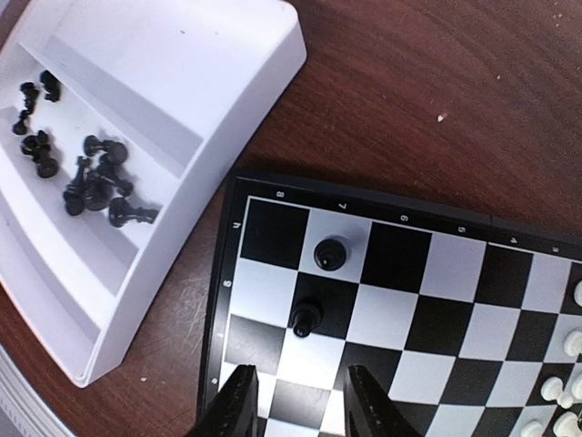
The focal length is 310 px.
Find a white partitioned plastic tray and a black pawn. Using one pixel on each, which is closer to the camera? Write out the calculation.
White partitioned plastic tray: pixel (176, 79), depth ≈ 18.1 cm
Black pawn: pixel (330, 254), depth ≈ 14.6 cm
Comparison: 14.6 < 18.1
Answer: black pawn
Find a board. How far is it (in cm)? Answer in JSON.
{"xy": [451, 300], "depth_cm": 14.2}
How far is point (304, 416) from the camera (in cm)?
15.3
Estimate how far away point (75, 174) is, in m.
0.181
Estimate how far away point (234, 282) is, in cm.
16.0
